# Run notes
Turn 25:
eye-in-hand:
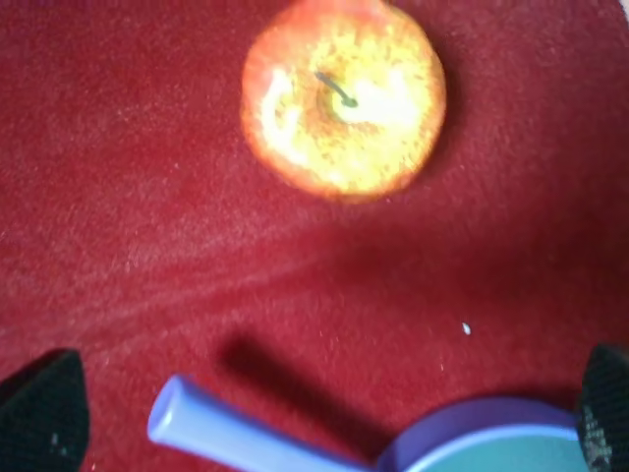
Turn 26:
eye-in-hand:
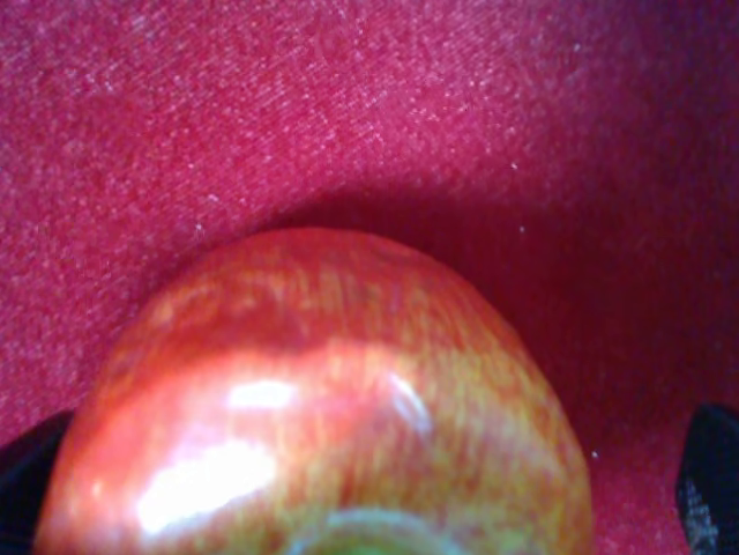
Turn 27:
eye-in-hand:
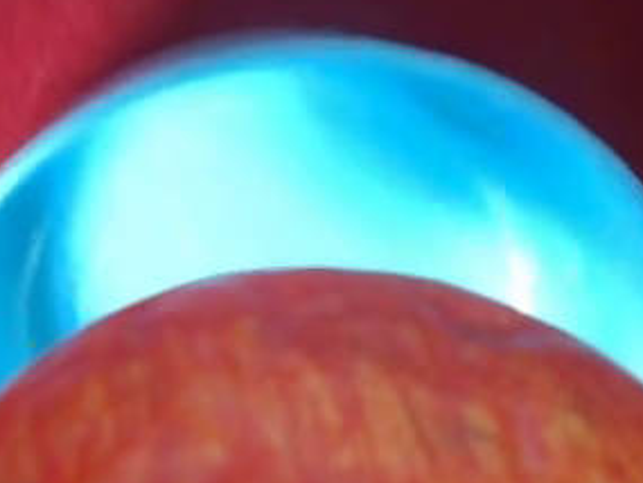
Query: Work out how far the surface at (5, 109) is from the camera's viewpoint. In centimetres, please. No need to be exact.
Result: 22 cm from the camera.
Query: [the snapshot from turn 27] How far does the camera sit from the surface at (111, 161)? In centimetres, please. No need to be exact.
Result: About 22 cm from the camera.
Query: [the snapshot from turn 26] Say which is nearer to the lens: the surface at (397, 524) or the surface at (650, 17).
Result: Pretty sure it's the surface at (397, 524).
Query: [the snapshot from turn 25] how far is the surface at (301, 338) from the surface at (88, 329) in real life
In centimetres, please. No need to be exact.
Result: 9 cm
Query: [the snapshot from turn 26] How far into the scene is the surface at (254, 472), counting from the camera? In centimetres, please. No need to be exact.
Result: 7 cm or so.
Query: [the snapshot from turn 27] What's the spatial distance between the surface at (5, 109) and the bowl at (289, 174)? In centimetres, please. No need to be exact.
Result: Best guess: 5 cm.
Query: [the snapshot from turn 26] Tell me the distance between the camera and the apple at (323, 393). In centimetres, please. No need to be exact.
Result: The depth is 7 cm.
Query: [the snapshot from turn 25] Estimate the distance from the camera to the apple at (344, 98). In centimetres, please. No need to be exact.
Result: 20 cm, roughly.
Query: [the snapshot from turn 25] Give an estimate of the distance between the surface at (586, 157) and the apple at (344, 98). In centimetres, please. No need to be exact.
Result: I get 13 cm.
